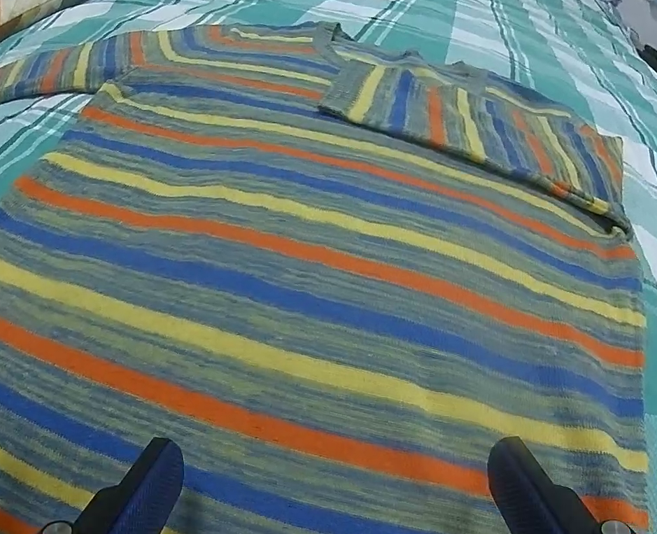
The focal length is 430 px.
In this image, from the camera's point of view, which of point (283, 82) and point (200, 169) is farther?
point (283, 82)

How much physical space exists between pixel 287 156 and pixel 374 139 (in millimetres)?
63

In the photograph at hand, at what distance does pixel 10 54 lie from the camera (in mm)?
378

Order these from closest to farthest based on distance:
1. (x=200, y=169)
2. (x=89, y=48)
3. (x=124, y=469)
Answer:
1. (x=124, y=469)
2. (x=200, y=169)
3. (x=89, y=48)

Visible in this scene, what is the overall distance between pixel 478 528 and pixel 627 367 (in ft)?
0.382

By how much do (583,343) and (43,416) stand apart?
243 mm

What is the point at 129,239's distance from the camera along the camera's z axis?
0.630 ft

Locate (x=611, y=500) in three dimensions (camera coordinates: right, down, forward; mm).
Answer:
(116, 90, 128)

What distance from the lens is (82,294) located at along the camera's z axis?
16.9 cm

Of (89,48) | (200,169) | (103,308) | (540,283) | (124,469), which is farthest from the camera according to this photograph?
(89,48)

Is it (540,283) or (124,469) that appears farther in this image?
(540,283)

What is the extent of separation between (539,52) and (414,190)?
51.4 centimetres

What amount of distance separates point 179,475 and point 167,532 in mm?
38

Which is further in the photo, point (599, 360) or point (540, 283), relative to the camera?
point (540, 283)

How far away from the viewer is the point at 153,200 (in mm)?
212

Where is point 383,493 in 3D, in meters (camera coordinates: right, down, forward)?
(0.019, 0.077, 0.132)

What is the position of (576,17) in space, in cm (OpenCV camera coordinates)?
(76.3, -82.1, 103.1)

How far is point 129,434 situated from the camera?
13.7 cm

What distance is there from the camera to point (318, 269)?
19.0 cm

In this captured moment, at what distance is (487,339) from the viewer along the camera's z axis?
0.574 ft

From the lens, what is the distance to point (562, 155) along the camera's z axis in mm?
305

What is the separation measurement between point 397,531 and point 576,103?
48.3 centimetres

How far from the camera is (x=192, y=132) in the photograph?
0.260 meters
